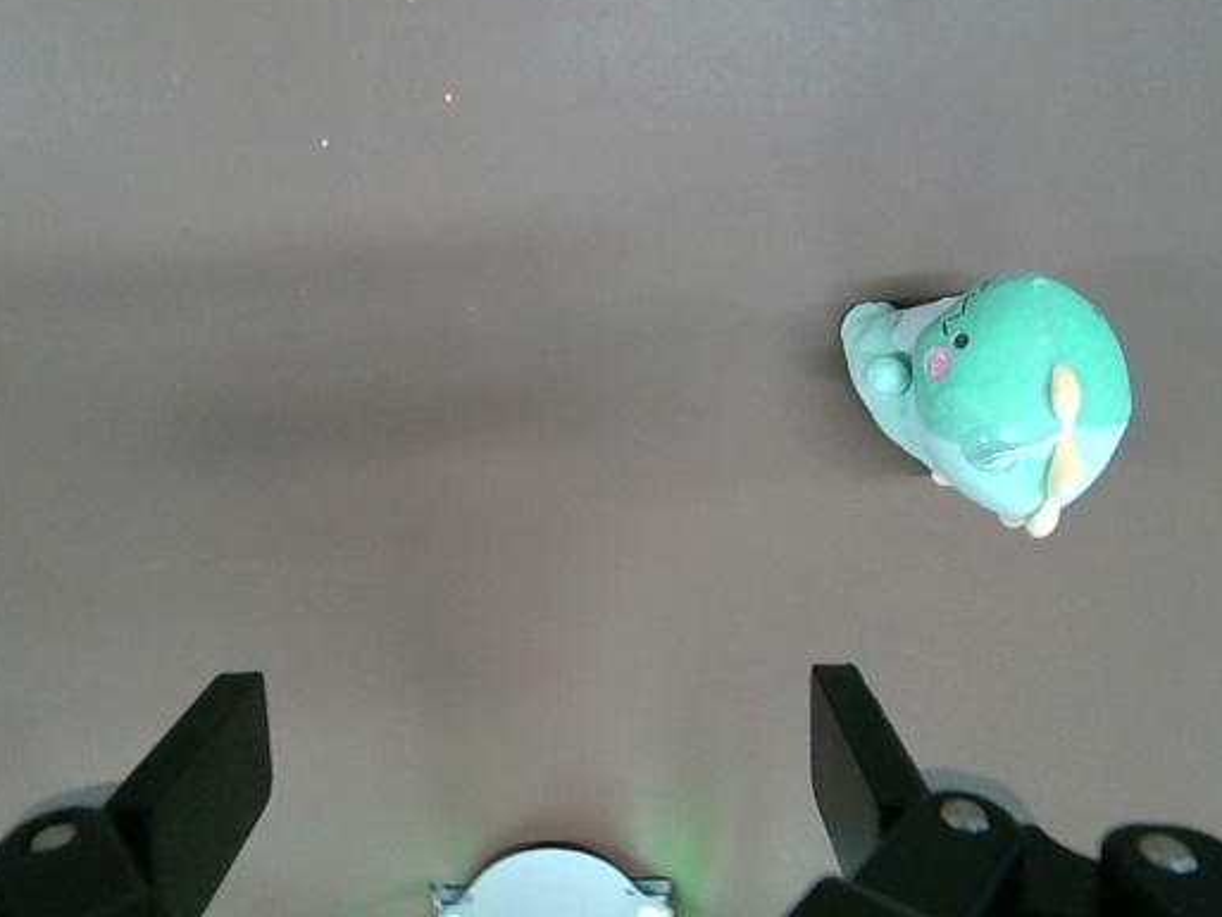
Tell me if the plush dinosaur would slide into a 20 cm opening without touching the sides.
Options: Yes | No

Yes

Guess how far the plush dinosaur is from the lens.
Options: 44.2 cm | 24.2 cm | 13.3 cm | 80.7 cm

44.2 cm

